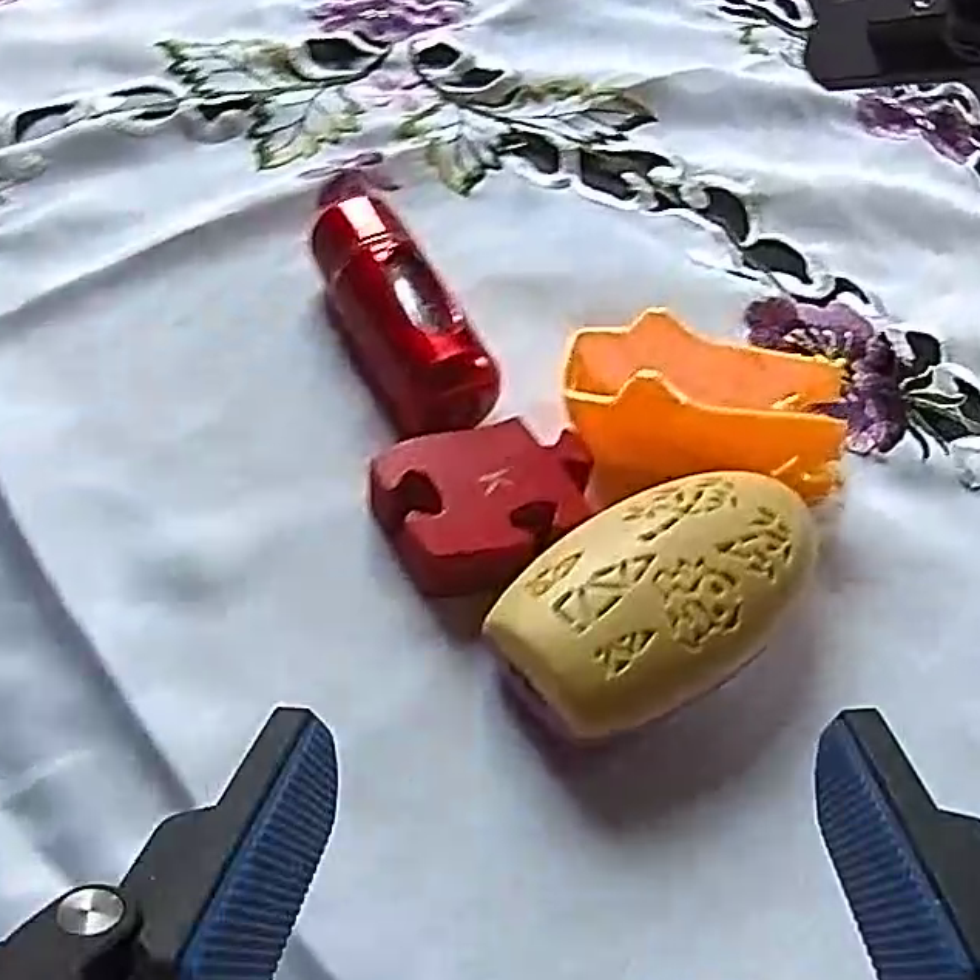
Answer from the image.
> If the two vertical halves of the frame changed places, would the yellow carved egg near (652, 598) be found to the right of the centre line?
No.
> To centre the yellow carved egg near (652, 598) in view, should the wrist camera pan left or right?
Right.
> After mirroring the image left-to-right, would the orange star-shaped cutter near (696, 405) sit to the left or right of the red cylinder near (405, 317)?
Left.
> Placing cropped thumbnails of the orange star-shaped cutter near (696, 405) and the red cylinder near (405, 317) side by side in their original left-to-right order, which would be at the right end, the red cylinder near (405, 317) or the orange star-shaped cutter near (696, 405)?
The orange star-shaped cutter.
